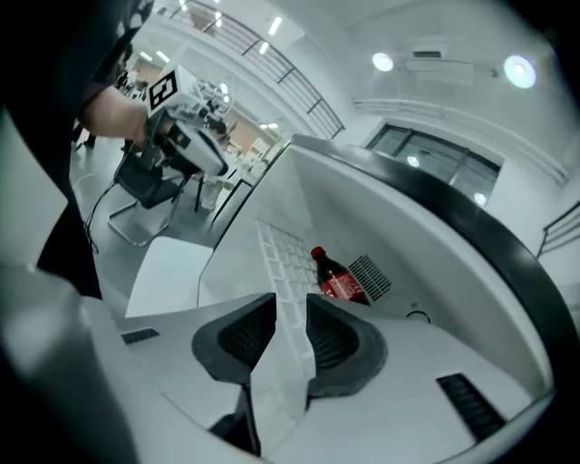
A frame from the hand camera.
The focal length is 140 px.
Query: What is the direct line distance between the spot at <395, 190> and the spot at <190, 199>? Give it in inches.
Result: 93.7 in.
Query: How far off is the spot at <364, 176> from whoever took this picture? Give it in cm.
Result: 9.8 cm.
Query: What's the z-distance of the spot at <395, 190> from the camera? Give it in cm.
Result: 7.7 cm.
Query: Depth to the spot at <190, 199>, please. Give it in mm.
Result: 1781 mm.
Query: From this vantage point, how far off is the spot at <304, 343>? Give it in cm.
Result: 13.8 cm.
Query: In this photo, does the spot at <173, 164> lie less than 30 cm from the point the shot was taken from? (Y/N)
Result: Y.
